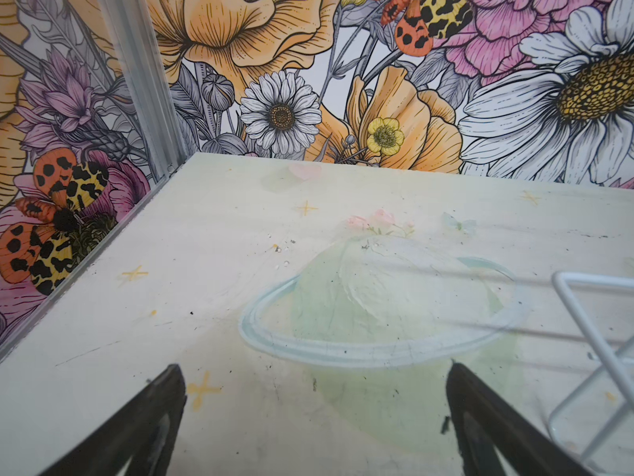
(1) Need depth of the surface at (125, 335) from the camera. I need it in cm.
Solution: 21.6
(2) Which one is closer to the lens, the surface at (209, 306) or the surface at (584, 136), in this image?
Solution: surface at (209, 306)
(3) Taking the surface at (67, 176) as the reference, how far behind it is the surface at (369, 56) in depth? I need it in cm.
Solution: 6.2
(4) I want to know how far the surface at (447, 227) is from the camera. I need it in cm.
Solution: 33.1
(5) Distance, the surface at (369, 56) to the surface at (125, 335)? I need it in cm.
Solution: 40.5
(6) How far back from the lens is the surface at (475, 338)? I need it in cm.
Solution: 22.7
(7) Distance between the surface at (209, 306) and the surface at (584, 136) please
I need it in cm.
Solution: 55.8
